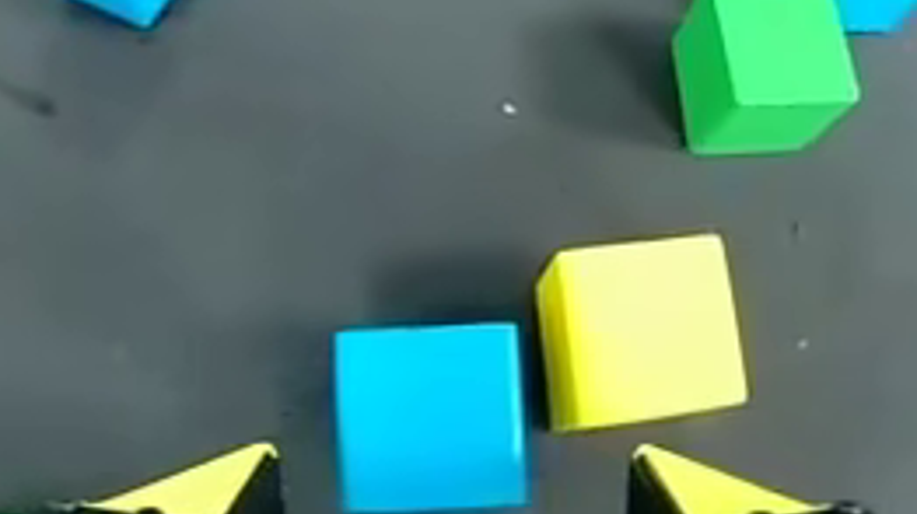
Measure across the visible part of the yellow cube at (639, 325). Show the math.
Real size ≈ 3.0 cm
Edge pixels: (631, 244), (650, 422)
Size in the image = √((650 - 631)² + (422 - 244)²) = 179 px
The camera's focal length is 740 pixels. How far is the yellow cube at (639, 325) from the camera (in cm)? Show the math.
Distance = focal length · real size / size in the image = 740 · 3.0 / 179 = 12.4 cm
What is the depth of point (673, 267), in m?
0.121
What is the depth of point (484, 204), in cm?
15.5
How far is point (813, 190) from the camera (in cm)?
15.8
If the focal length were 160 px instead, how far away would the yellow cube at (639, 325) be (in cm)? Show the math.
Distance = focal length · real size / size in the image = 160 · 3.0 / 179 = 2.7 cm
